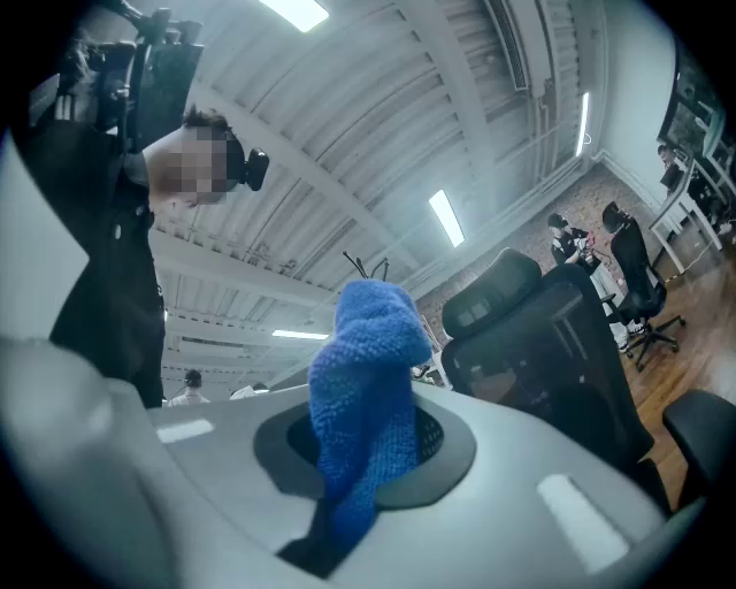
> Please compare the point at (x=455, y=168) and the point at (x=328, y=381) and say which is nearer to the camera.
A) the point at (x=328, y=381)
B) the point at (x=455, y=168)
A
> Depth of the point at (x=464, y=282) from the viewer?
A) 8.66 m
B) 3.06 m
C) 5.15 m
B
> Which is more close to camera, the point at (x=365, y=136) or the point at (x=475, y=339)?
A) the point at (x=365, y=136)
B) the point at (x=475, y=339)
B
> Who is nearer to the camera, the point at (x=511, y=371) or the point at (x=352, y=140)?
A) the point at (x=352, y=140)
B) the point at (x=511, y=371)
B
